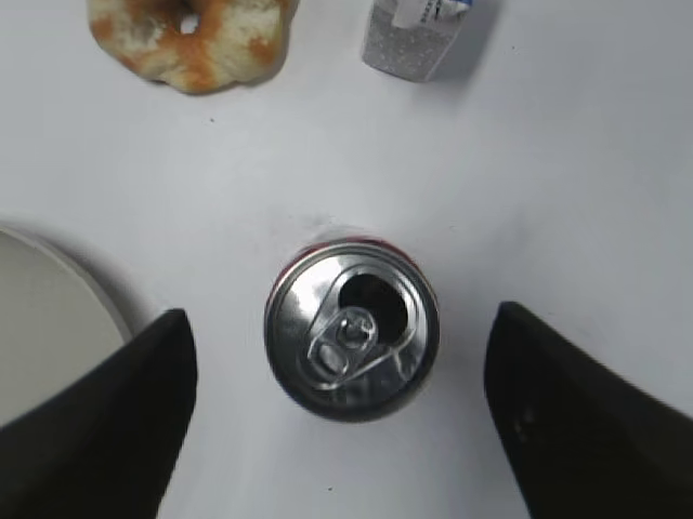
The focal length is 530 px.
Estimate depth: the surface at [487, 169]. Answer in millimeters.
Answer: I'd estimate 296 millimeters.
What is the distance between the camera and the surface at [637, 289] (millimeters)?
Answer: Its depth is about 299 millimeters.
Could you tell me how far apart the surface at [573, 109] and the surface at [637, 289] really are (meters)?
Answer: 0.106 meters or so.
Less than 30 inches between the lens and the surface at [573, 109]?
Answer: Yes
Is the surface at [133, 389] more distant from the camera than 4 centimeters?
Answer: Yes
